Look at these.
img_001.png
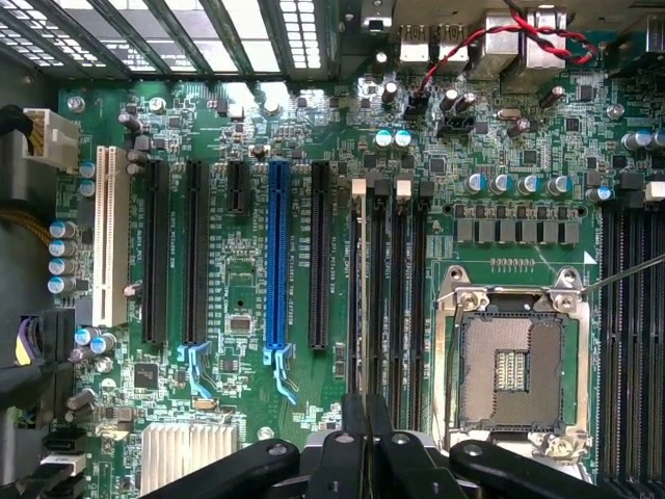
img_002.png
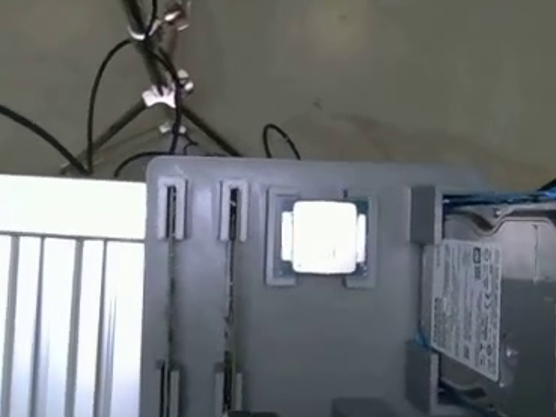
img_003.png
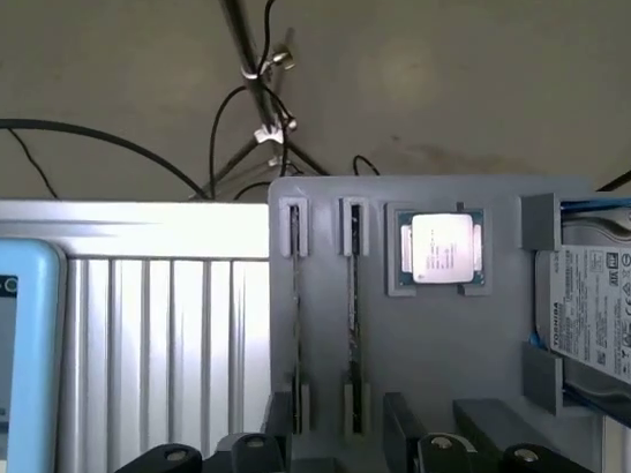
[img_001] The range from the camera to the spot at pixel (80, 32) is 166mm.
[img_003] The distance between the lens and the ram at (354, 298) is 281mm.
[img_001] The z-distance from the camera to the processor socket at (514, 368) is 201mm.
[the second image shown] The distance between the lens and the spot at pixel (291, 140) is 1222mm.
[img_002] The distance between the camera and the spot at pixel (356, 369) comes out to 369mm.
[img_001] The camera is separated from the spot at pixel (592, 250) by 202mm.
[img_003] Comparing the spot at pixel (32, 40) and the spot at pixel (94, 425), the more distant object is the spot at pixel (32, 40).
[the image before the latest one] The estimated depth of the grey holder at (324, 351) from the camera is 366mm.
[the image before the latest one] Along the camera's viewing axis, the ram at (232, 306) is 357mm out.
